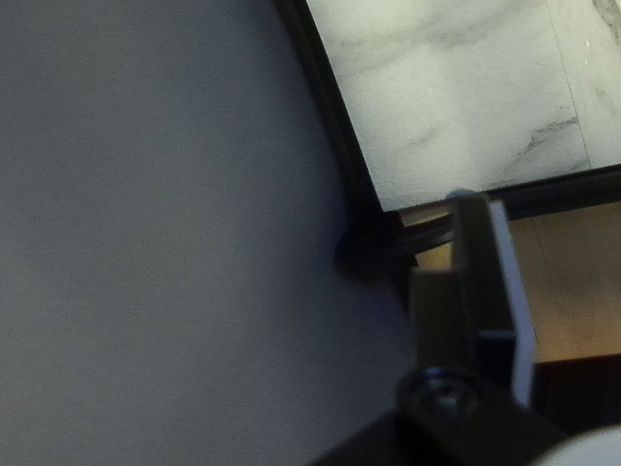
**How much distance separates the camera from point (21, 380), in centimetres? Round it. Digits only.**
37

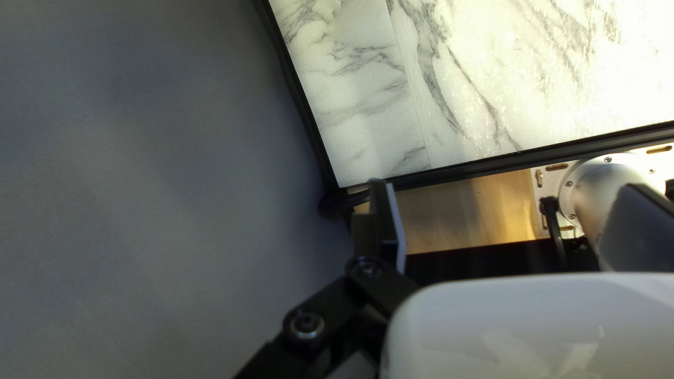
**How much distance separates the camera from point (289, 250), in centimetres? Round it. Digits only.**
53

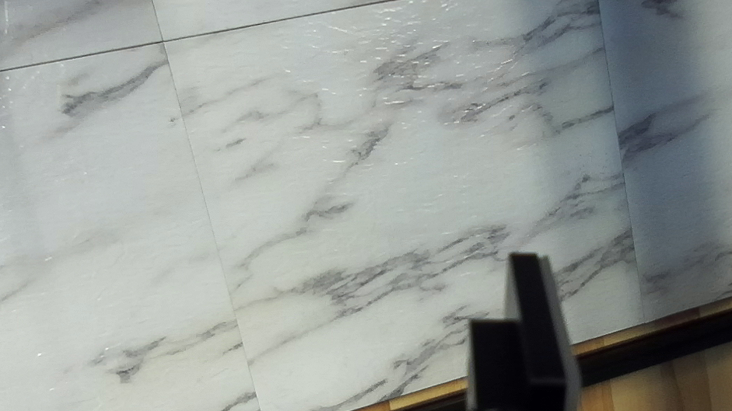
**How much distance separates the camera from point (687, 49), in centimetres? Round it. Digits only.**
62

